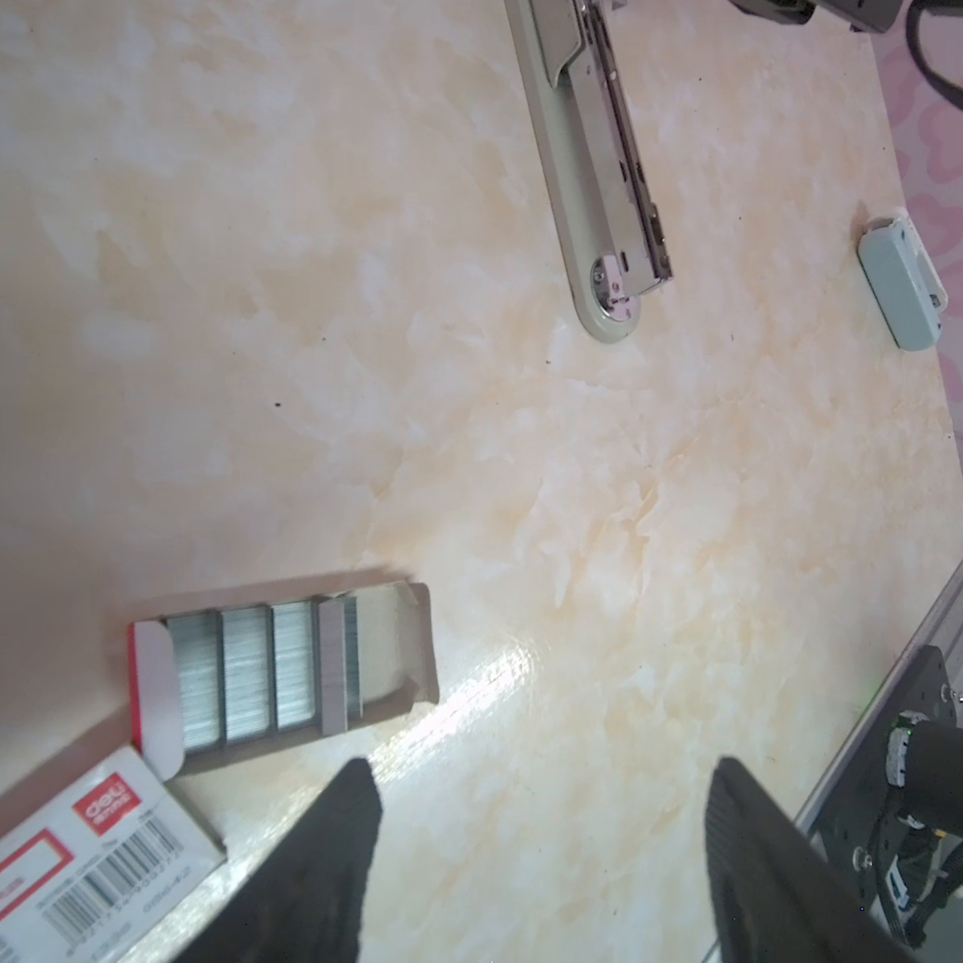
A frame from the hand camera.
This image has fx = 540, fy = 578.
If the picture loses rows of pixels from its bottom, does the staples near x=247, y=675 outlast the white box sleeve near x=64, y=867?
yes
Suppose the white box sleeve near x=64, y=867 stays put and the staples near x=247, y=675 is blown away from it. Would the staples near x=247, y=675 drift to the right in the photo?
yes
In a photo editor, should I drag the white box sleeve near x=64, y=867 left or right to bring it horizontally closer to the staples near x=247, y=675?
right
